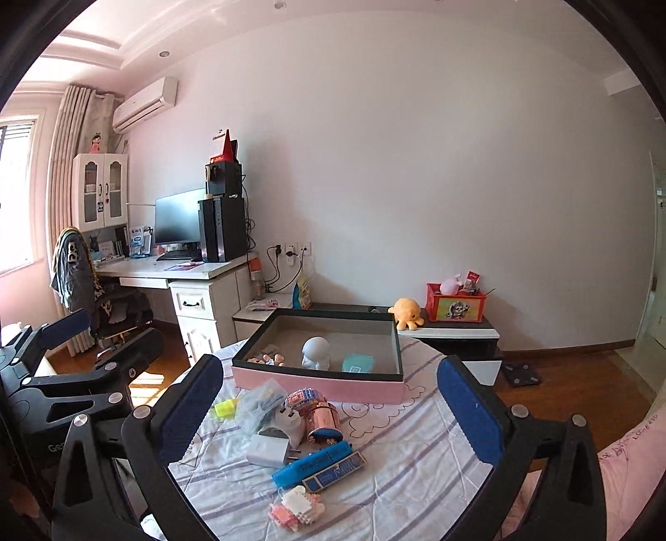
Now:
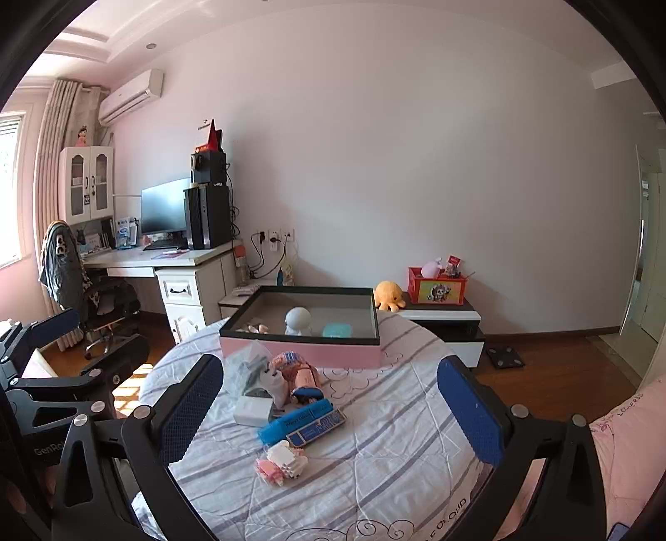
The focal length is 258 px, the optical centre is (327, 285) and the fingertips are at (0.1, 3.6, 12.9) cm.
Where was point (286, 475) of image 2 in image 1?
[301, 522]
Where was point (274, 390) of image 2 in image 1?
[290, 431]
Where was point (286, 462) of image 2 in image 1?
[302, 511]
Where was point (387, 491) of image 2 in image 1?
[405, 538]
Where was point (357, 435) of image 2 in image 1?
[377, 479]
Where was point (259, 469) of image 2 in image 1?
[273, 516]
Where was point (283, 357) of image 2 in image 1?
[300, 394]
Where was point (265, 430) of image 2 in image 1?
[280, 475]
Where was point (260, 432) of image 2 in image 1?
[274, 476]
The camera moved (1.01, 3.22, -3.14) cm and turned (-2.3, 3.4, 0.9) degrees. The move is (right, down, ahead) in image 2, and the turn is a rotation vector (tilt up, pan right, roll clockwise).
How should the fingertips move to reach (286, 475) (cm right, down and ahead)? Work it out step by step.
In image 1: (301, 522)
Lens distortion: too large to triangulate
Depth by eye ≈ 21.4 cm
Right of the camera ≈ -4.4 cm
Down from the camera ≈ 20.0 cm
From the fingertips = (right, down, depth) - fingertips = (-4.4, 20.0, 21.4) - (0.1, 3.6, 12.9) = (-4.5, 16.4, 8.5) cm
Is that point where the fingertips would close? no
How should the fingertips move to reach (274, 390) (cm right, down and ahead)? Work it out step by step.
In image 1: (290, 431)
Lens distortion: too large to triangulate
Depth by eye ≈ 32.0 cm
Right of the camera ≈ -7.2 cm
Down from the camera ≈ 14.2 cm
From the fingertips = (right, down, depth) - fingertips = (-7.2, 14.2, 32.0) - (0.1, 3.6, 12.9) = (-7.3, 10.6, 19.1) cm
Is that point where the fingertips would close? no
